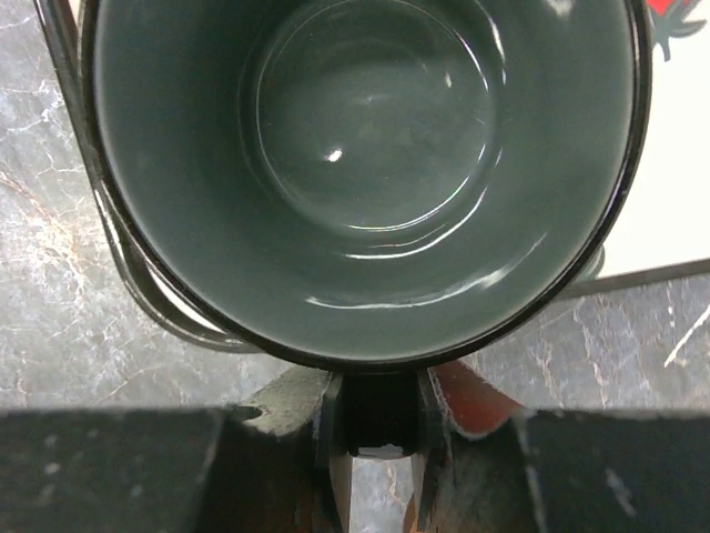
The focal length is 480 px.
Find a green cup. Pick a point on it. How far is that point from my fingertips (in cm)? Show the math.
Where the fingertips would meet: pixel (383, 322), depth ≈ 15.0 cm
Green cup: pixel (372, 150), depth ≈ 12.1 cm
Ahead = object depth − fingertip depth = 12.1 − 15.0 = -2.9 cm
Right of the fingertips ≈ -0.2 cm
Down from the fingertips ≈ -4.7 cm
Distance = √(ahead² + right² + down²) = √((-2.9)² + (-0.2)² + (-4.7)²) = 5.5 cm
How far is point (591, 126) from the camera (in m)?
0.086
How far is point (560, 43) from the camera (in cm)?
9.1
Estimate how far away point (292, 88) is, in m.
0.118
